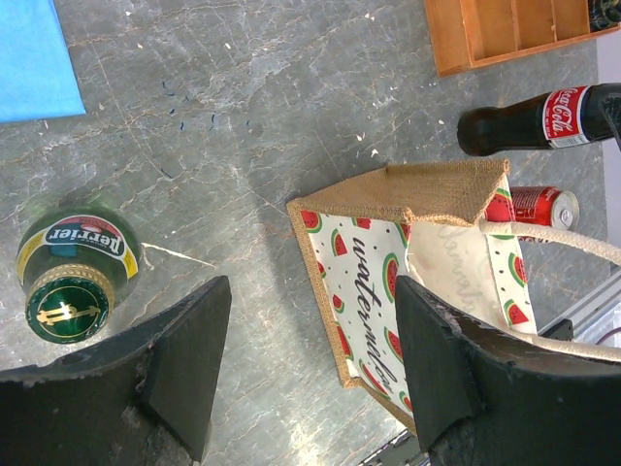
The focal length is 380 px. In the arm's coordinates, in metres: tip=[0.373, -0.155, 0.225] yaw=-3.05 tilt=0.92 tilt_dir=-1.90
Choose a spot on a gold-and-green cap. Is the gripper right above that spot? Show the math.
Gold-and-green cap: at (70, 303)
Going straight down, the gripper lands at: (199, 241)
Error right in the picture ≈ -0.083 m
Error up in the picture ≈ -0.003 m
Picture right, in the arm's axes = (cos(yaw), sin(yaw)) = (cos(-3.05), sin(-3.05)) = (-0.996, -0.091)
Picture up, in the arm's axes = (-sin(yaw), cos(yaw)) = (0.091, -0.996)
Move = error right * picture right + error up * picture up = -0.083 * (-0.996, -0.091) + (-0.003) * (0.091, -0.996) = (0.082, 0.011) m
New position = tip + move = (0.373, -0.155) + (0.082, 0.011) = (0.455, -0.144) m
Length of the move = sqrt(0.082^2 + 0.011^2) = 0.083 m
Lined up (within 0.02 m)? 0.083 >= 0.02, so no
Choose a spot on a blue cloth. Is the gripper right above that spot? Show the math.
Blue cloth: at (37, 80)
Going straight down, the gripper lands at: (199, 241)
Error right in the picture ≈ -0.111 m
Error up in the picture ≈ 0.120 m
Picture right, in the arm's axes = (cos(yaw), sin(yaw)) = (cos(-3.05), sin(-3.05)) = (-0.996, -0.091)
Picture up, in the arm's axes = (-sin(yaw), cos(yaw)) = (0.091, -0.996)
Move = error right * picture right + error up * picture up = -0.111 * (-0.996, -0.091) + 0.120 * (0.091, -0.996) = (0.121, -0.109) m
New position = tip + move = (0.373, -0.155) + (0.121, -0.109) = (0.494, -0.264) m
Length of the move = sqrt(0.121^2 + (-0.109)^2) = 0.163 m
Lined up (within 0.02 m)? 0.163 >= 0.02, so no
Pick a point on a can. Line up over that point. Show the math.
Can: at (546, 206)
Going straight down, the gripper lands at: (199, 241)
Error right in the picture ≈ 0.342 m
Error up in the picture ≈ 0.028 m
Picture right, in the arm's axes = (cos(yaw), sin(yaw)) = (cos(-3.05), sin(-3.05)) = (-0.996, -0.091)
Picture up, in the arm's axes = (-sin(yaw), cos(yaw)) = (0.091, -0.996)
Move = error right * picture right + error up * picture up = 0.342 * (-0.996, -0.091) + 0.028 * (0.091, -0.996) = (-0.338, -0.059) m
New position = tip + move = (0.373, -0.155) + (-0.338, -0.059) = (0.035, -0.214) m
Length of the move = sqrt((-0.338)^2 + (-0.059)^2) = 0.343 m
Lined up before moving (within 0.02 m)? 0.343 >= 0.02, so no
